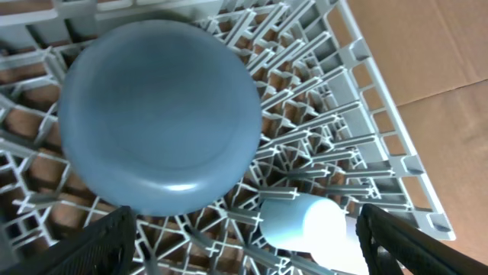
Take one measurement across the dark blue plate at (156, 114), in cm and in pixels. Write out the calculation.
True span ~ 16.9 cm
Edge pixels: (63, 84), (255, 150)
Apparent span = sqrt((255 - 63)**2 + (150 - 84)**2) = 203 px
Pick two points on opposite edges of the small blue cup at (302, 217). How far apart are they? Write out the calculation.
True span ~ 6.0 cm
Edge pixels: (302, 193), (302, 250)
Apparent span = 250 - 193 = 57 px
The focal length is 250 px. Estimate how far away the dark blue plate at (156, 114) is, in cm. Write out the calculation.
Distance from the camera = focal length * true span / apparent span = 250 * 16.9 / 203 = 20.8 cm
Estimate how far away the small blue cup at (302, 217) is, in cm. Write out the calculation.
Distance from the camera = focal length * true span / apparent span = 250 * 6.0 / 57 = 26.3 cm
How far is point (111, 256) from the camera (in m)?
0.081
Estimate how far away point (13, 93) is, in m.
0.252
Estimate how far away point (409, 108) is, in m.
0.404
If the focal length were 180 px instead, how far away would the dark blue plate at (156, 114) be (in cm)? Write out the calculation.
Distance from the camera = focal length * true span / apparent span = 180 * 16.9 / 203 = 15.0 cm
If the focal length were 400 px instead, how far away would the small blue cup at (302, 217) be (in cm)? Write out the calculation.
Distance from the camera = focal length * true span / apparent span = 400 * 6.0 / 57 = 42.1 cm
